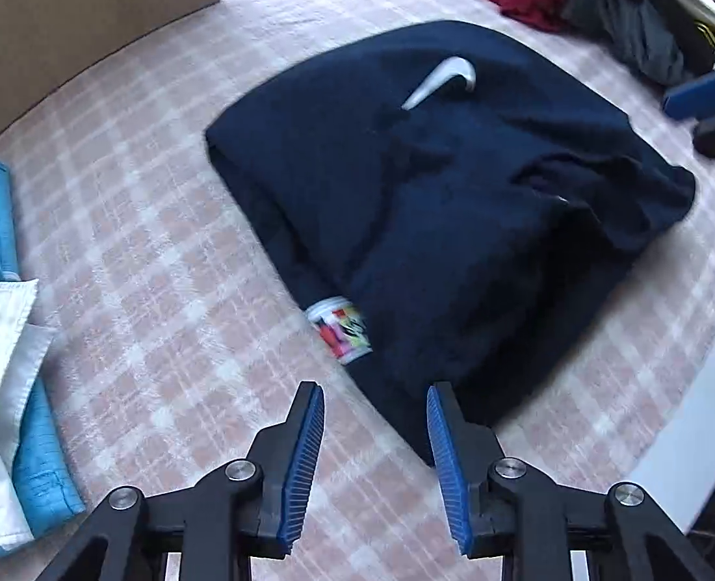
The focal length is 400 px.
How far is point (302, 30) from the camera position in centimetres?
32.4

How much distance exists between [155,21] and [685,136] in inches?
23.97

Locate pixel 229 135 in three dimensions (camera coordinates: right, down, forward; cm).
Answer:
(-9.0, -10.7, 25.4)

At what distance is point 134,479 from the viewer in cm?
18.3

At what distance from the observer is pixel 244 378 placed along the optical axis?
0.687 feet

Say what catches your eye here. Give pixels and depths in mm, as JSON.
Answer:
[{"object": "checked pink tablecloth", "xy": [155, 251], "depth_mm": 235}, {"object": "navy sweatshirt", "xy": [435, 212], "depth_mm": 207}]

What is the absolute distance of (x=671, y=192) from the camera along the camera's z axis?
21.7 centimetres

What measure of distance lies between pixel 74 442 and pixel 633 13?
2.067 feet

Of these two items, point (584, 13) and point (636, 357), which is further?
point (584, 13)

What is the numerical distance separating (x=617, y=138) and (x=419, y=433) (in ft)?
0.804

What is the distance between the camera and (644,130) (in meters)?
0.305

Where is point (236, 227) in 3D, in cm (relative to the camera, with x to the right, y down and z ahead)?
(-7.6, -3.9, 24.3)

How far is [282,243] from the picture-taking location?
23.1cm

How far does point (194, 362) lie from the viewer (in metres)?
0.211

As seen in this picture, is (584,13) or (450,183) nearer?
(450,183)

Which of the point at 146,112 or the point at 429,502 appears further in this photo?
the point at 146,112

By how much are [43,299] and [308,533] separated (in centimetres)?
23.1

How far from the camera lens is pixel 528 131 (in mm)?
237
